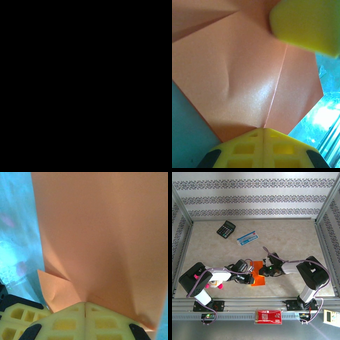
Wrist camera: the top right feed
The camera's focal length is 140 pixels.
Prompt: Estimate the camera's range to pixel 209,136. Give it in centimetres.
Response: 6.9 centimetres

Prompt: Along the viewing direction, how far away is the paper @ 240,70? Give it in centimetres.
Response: 7.0 centimetres

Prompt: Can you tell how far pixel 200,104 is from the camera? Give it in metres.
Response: 0.061 metres

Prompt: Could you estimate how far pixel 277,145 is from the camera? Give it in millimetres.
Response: 71 millimetres

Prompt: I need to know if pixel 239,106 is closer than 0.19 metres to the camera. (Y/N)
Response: Y

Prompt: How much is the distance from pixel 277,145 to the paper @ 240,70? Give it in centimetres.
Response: 4.4 centimetres

